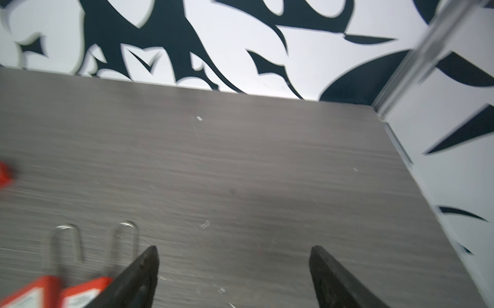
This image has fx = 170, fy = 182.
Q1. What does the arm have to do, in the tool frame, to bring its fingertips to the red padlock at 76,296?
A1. Left 16.4 centimeters; down 11.7 centimeters; forward 3.8 centimeters

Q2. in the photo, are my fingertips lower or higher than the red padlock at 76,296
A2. Higher

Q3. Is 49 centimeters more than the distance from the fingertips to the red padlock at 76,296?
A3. Yes

